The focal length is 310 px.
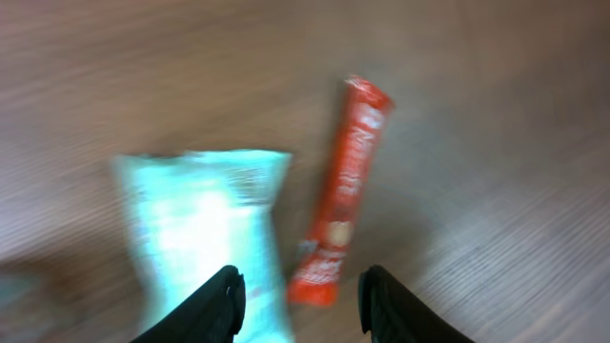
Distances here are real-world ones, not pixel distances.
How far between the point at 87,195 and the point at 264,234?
0.099m

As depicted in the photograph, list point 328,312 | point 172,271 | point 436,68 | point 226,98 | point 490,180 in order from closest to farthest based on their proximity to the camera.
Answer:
point 172,271
point 226,98
point 328,312
point 436,68
point 490,180

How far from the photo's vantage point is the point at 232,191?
0.155 m

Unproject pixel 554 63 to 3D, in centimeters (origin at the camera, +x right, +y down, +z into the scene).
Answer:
(23.0, -10.1, 28.4)

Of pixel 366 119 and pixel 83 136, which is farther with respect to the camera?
pixel 366 119

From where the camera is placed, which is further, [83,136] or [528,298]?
[528,298]

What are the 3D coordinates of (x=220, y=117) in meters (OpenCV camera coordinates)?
(-0.051, -0.033, 0.184)

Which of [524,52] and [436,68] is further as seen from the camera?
[524,52]

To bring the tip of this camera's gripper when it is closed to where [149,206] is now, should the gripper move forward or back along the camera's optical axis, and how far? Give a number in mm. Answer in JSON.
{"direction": "forward", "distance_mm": 49}

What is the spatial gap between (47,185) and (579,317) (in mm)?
450

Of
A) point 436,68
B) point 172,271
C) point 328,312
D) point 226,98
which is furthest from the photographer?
point 436,68

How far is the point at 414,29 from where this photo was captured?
0.229m

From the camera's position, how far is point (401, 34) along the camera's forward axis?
226mm

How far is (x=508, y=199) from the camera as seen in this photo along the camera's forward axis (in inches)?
10.51

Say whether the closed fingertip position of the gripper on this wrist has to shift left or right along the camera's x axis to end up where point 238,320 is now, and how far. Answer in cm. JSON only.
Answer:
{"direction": "left", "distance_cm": 1.9}

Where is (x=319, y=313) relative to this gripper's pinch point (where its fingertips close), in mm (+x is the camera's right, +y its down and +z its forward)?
(10, 62, 113)

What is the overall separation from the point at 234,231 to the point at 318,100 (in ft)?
0.334

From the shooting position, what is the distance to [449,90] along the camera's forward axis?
0.793 feet

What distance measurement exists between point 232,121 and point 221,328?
0.435ft

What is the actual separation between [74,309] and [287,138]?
0.149m

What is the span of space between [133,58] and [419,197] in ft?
0.686

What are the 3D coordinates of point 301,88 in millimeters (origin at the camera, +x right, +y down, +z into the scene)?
(-3, -55, 201)

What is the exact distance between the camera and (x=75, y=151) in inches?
6.28

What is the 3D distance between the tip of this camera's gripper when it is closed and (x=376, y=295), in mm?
24

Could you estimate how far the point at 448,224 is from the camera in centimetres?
24.5

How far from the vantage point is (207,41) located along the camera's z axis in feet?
0.592

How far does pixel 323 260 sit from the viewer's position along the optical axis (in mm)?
206
